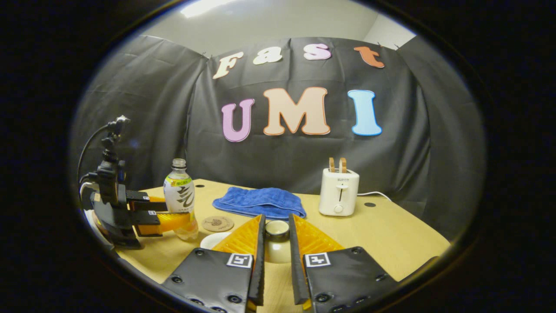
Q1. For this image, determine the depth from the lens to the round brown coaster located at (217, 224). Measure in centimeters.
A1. 32.5 centimeters.

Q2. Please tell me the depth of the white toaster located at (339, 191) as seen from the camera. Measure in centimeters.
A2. 40.1 centimeters.

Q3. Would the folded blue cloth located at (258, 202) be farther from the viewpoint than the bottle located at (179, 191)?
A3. Yep.

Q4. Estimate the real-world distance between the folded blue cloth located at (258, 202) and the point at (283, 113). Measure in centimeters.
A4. 58.5 centimeters.

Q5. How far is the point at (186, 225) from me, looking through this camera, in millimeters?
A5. 194 millimeters.

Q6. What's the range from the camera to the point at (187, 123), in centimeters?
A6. 101.6 centimeters.

